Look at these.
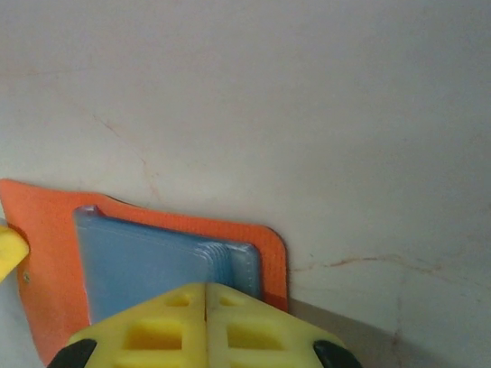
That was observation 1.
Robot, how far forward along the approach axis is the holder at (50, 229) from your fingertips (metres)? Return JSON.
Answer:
{"result_m": 0.055}
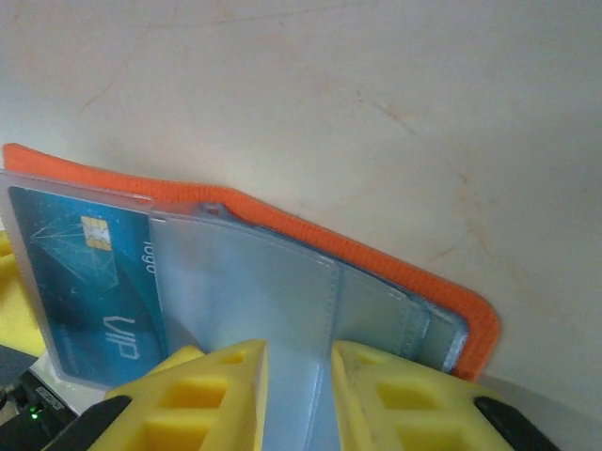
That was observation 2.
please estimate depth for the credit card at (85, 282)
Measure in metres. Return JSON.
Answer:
{"result_m": 0.120}
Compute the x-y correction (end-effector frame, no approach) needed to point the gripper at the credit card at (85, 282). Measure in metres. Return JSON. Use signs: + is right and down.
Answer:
{"right_m": -0.072, "down_m": -0.002}
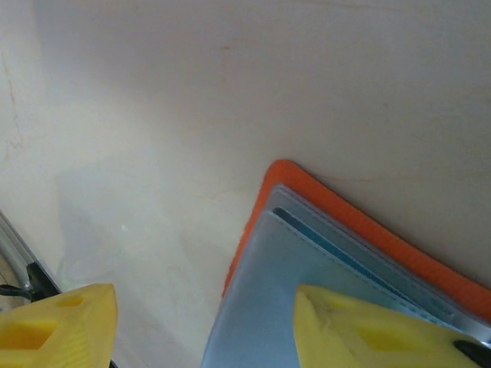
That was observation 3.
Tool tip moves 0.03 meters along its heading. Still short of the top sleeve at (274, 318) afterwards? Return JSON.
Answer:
{"result": false}
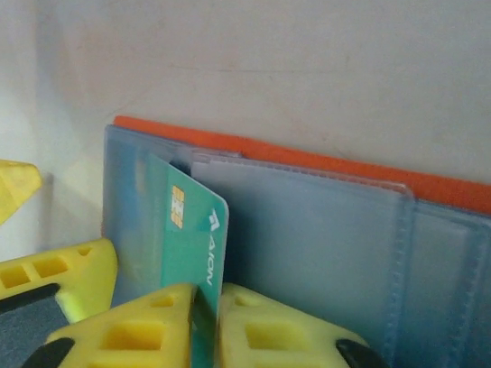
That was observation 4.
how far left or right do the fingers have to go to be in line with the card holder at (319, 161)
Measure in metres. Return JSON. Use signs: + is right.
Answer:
{"right_m": 0.026}
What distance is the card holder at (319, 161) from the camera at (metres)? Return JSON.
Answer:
{"result_m": 0.082}
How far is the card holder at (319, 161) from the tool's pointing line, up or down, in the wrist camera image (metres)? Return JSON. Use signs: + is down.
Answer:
{"down_m": -0.038}
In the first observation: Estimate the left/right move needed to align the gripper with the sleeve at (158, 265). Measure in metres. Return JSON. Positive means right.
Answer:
{"right_m": -0.014}
